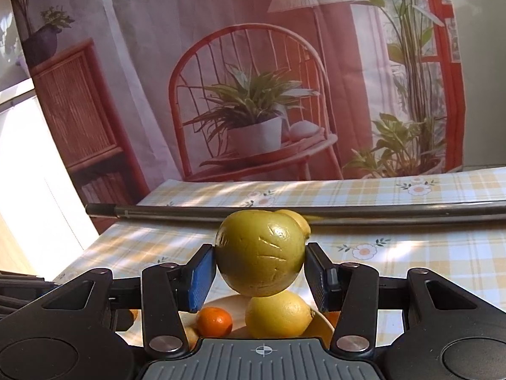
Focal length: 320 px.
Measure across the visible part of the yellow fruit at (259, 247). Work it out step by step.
Actual size ≈ 3.9 cm
Edge pixels: (259, 210), (259, 296)
Size in pixels = 296 − 210 = 86 px
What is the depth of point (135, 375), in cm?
4.7
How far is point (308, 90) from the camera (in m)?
0.799
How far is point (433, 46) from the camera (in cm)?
80.2
